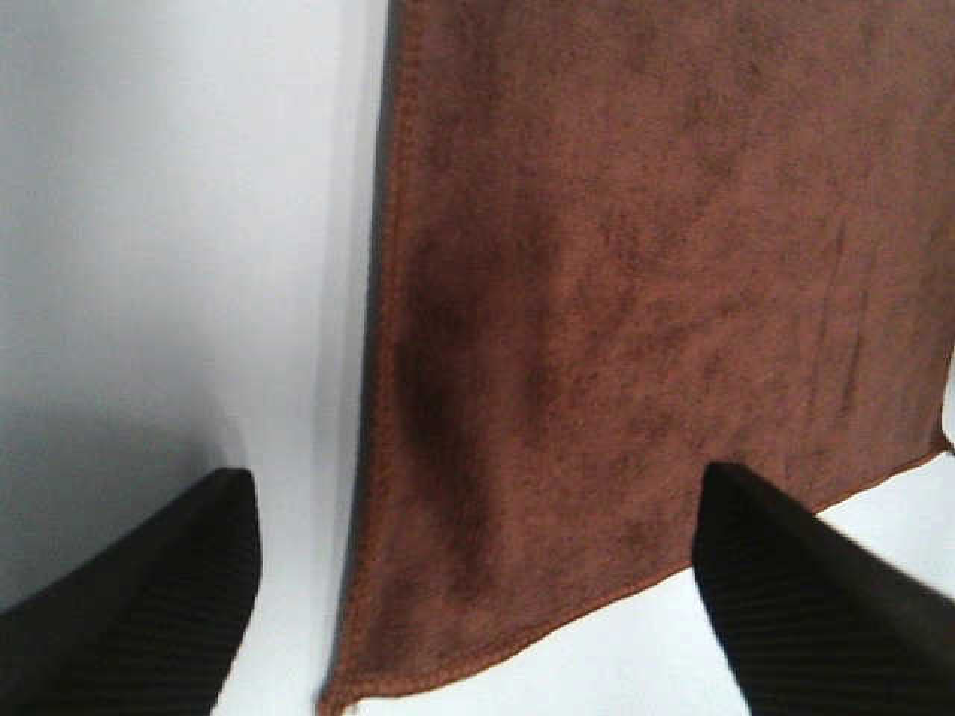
how far r the fingers from the towel at 643,299
a) 90mm
b) 44mm
c) 63mm
a
